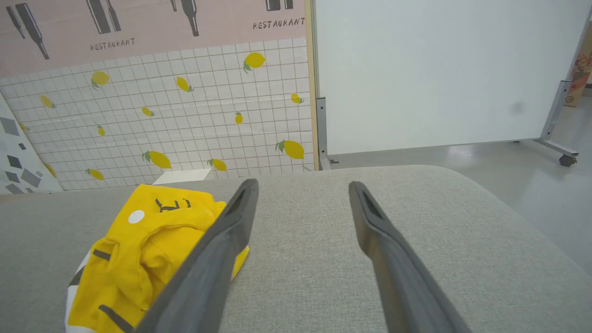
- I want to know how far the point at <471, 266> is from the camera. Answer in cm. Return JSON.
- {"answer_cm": 25.6}
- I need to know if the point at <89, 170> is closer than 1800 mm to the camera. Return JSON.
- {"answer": true}
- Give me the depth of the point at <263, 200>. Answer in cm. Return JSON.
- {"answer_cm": 37.8}
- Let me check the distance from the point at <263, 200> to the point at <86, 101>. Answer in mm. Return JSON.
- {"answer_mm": 951}
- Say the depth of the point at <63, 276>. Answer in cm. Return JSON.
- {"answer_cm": 26.6}
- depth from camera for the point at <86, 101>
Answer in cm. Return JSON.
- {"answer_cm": 85.3}
